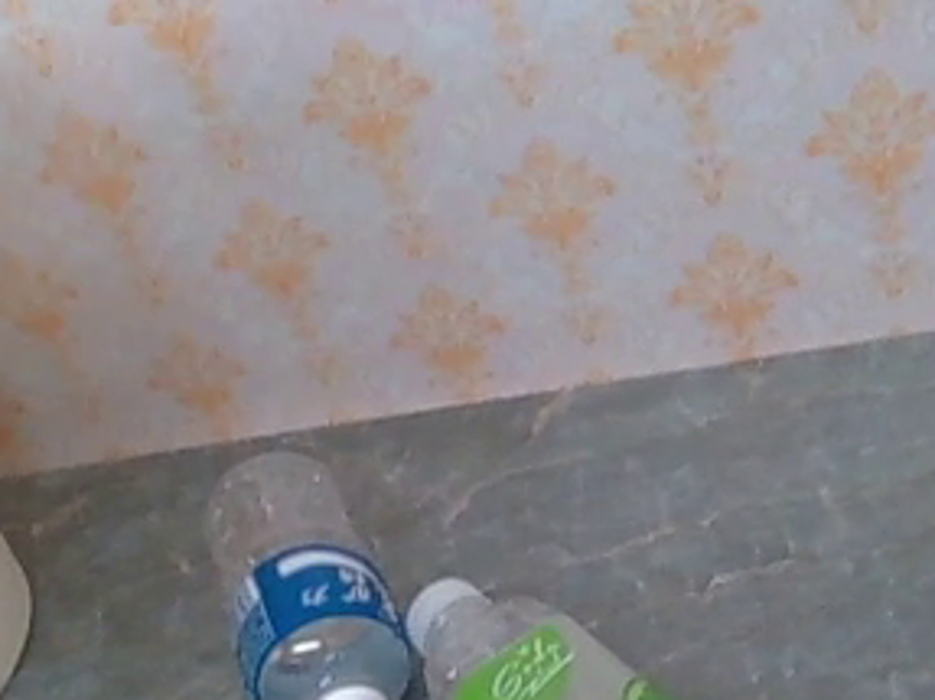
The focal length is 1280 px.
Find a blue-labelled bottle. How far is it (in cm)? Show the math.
Pixel: (320, 636)
Opposite edges: (235, 642), (389, 598)
Size in the image = √((389 − 235)² + (642 − 598)²) = 160 px
Physical size ≈ 5.9 cm
Distance = focal length × physical size / size in the image = 1280 × 5.9 / 160 = 47.2 cm
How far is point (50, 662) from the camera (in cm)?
59.1
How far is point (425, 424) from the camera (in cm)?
65.0
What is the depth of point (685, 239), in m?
0.582
